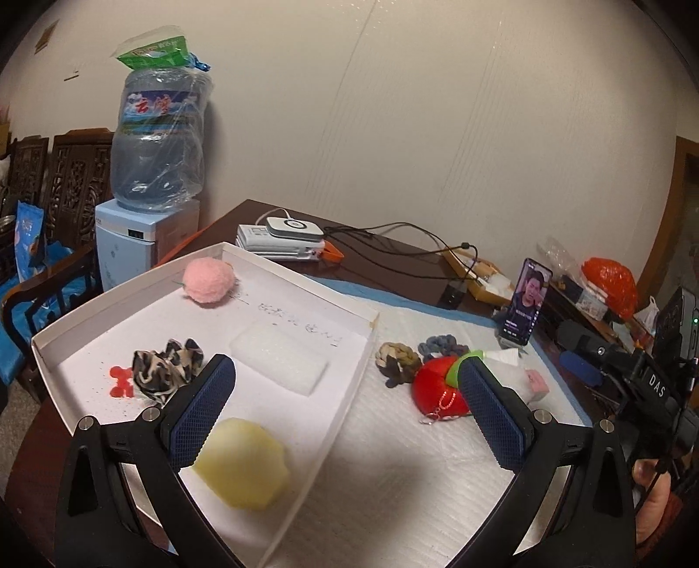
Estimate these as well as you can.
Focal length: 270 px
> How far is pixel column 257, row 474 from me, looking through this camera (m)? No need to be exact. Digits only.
0.13
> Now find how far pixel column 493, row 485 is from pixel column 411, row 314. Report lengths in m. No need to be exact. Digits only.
0.30
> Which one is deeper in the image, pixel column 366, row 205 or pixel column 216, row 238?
pixel column 366, row 205
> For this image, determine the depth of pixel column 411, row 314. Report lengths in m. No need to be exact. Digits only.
0.44
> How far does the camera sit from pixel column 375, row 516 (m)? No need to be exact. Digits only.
0.15
